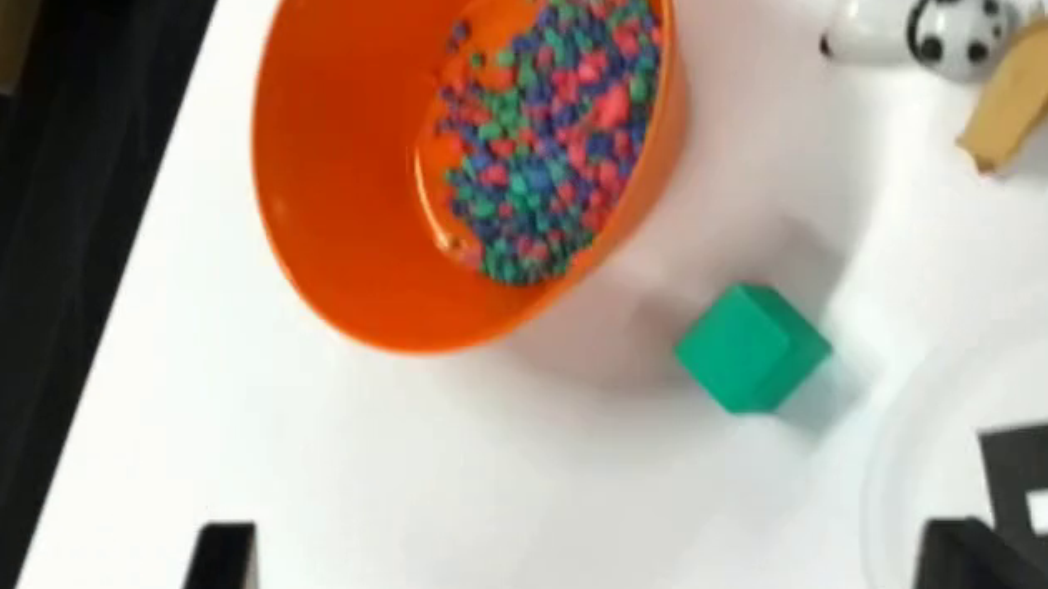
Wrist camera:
the green block @ <756, 346>, width
Roughly is fine.
about 4 cm
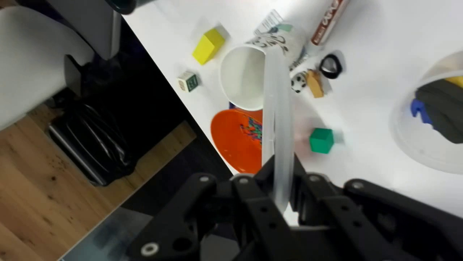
the green cube @ <322, 139>, width
Roughly is fine.
about 4 cm
